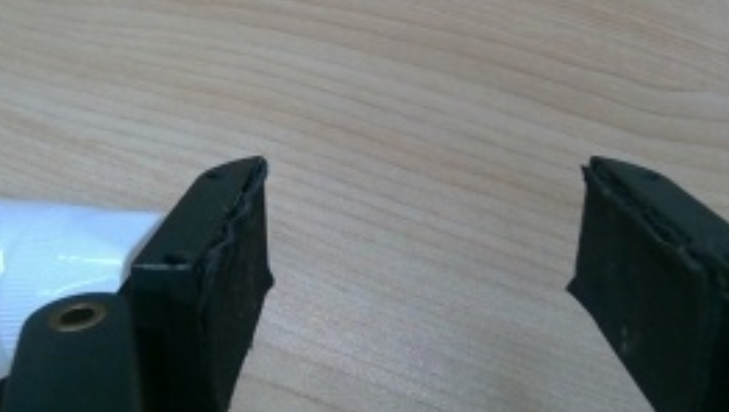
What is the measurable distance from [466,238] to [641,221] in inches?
3.07

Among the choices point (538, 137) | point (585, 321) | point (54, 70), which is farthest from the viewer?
point (54, 70)

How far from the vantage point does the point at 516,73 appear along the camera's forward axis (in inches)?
7.26

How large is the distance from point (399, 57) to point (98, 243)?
10.8 cm

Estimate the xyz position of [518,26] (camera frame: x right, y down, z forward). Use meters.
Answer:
(0.050, -0.059, 0.193)

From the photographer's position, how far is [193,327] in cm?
7.0

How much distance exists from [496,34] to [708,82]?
65mm

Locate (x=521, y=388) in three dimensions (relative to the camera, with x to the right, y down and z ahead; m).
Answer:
(0.036, 0.042, 0.142)

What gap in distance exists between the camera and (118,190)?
0.173 metres

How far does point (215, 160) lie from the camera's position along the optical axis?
0.578 ft

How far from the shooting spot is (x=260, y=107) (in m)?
0.184

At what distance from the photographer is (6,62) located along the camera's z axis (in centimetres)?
19.9

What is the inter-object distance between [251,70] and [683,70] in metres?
0.134

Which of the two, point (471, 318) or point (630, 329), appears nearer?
point (630, 329)

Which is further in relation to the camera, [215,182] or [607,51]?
[607,51]

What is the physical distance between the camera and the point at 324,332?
0.495 feet

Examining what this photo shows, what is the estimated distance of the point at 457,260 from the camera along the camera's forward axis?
0.157 m

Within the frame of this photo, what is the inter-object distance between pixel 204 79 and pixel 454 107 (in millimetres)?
79

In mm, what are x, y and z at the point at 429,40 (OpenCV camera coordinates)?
(21, -54, 192)

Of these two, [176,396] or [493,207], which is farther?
[493,207]

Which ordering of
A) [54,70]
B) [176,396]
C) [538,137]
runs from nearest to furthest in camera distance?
[176,396], [538,137], [54,70]

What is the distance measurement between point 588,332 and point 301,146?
91mm

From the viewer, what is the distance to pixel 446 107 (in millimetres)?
180
